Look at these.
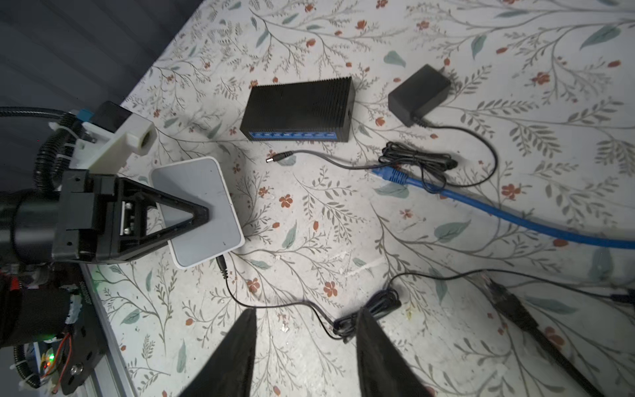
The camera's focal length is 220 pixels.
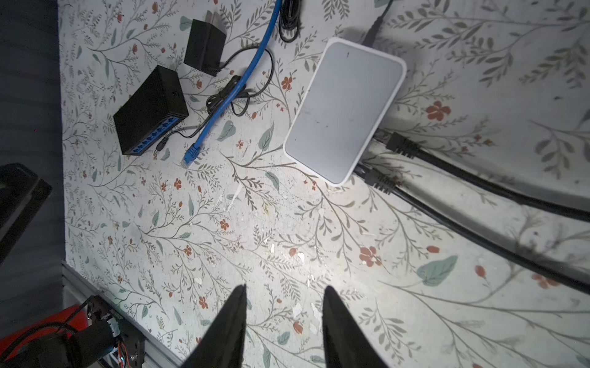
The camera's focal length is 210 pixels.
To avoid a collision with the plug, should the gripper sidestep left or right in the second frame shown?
right
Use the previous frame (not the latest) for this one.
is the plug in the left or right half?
right
